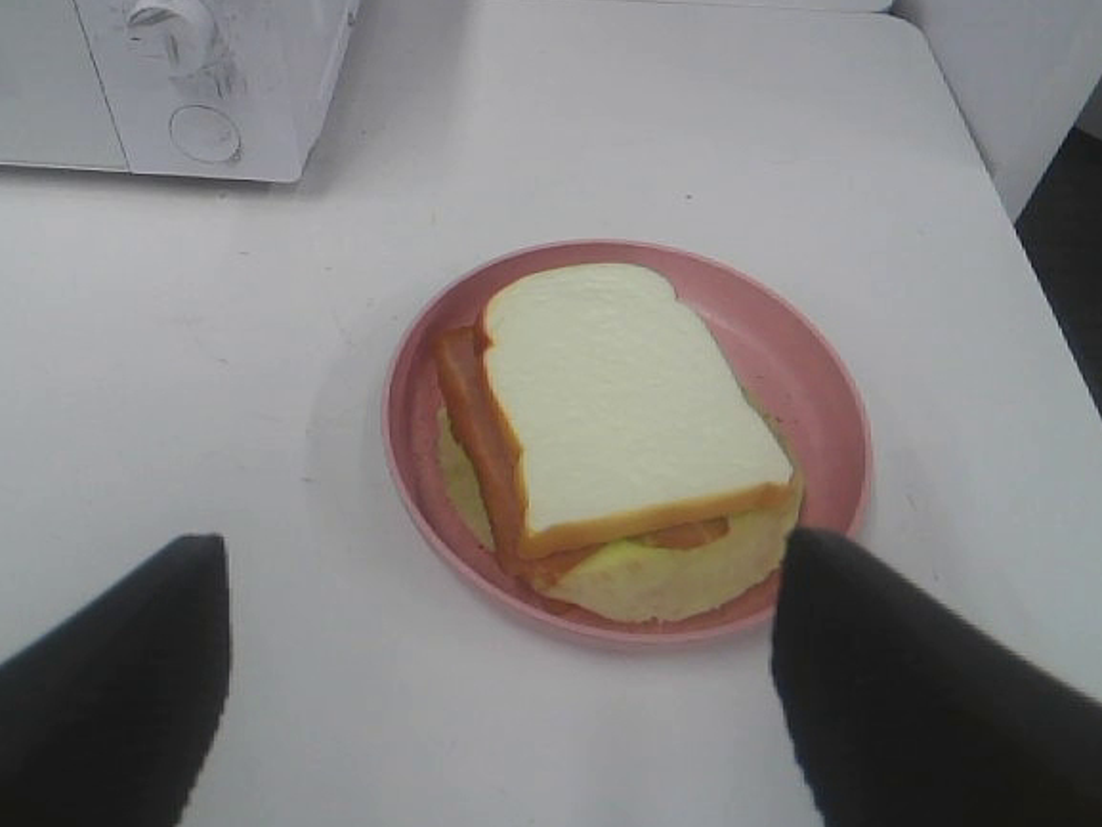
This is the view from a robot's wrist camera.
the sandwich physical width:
12.1 centimetres
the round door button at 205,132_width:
3.5 centimetres
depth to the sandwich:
35.9 centimetres
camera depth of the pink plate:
44.9 centimetres
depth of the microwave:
44.3 centimetres
